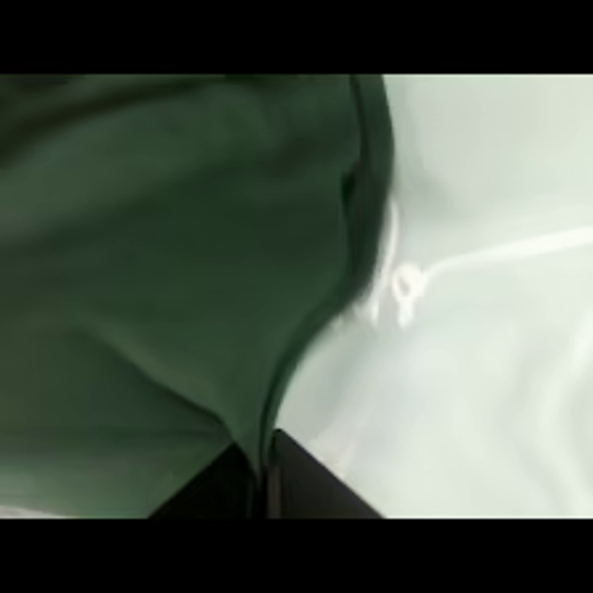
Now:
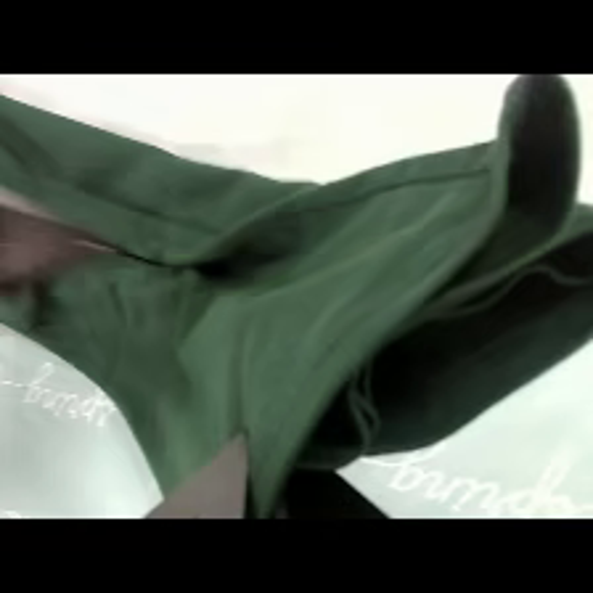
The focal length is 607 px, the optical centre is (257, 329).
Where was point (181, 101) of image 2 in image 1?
out of view
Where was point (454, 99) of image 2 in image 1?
out of view
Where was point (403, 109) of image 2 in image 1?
out of view
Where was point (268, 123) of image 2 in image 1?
out of view
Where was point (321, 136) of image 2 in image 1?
out of view
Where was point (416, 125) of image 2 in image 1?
out of view
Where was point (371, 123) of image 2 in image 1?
out of view
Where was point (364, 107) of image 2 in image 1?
out of view
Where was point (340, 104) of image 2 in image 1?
out of view
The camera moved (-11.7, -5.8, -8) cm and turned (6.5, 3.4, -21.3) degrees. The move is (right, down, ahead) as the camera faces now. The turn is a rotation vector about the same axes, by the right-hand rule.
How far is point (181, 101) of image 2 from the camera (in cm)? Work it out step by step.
Match in image 1: out of view, so can't triangulate
Depth: about 43.0 cm
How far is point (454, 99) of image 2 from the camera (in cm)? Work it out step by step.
Match in image 1: out of view, so can't triangulate
Depth: about 34.0 cm
